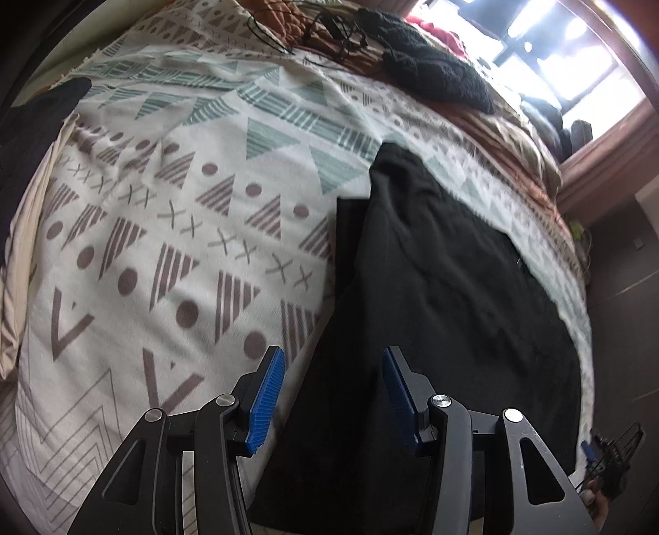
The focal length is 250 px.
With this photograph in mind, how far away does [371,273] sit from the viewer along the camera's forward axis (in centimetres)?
16.0

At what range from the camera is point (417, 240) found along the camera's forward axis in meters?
0.202

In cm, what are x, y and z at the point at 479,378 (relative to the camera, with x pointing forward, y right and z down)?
(18.0, 12.8, 8.1)

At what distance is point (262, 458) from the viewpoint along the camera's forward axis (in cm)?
11.7

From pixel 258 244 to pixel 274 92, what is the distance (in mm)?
257

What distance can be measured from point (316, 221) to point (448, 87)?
0.618 meters

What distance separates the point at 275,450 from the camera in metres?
0.121

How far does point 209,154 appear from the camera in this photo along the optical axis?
0.611ft

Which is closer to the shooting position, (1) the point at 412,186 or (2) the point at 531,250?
(1) the point at 412,186

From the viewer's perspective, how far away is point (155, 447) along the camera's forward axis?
49mm

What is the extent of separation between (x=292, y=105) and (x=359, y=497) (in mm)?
411

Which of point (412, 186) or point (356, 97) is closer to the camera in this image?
point (412, 186)

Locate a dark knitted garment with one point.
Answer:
(436,74)

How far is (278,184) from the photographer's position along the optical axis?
0.687 ft

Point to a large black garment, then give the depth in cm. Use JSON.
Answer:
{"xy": [445, 296], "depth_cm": 19.5}

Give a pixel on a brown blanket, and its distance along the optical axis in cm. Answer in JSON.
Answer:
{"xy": [506, 136], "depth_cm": 59.7}

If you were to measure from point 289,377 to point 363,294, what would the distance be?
0.068 meters

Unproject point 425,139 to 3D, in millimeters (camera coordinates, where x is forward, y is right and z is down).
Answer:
(403, 182, -281)

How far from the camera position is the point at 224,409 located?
72 mm
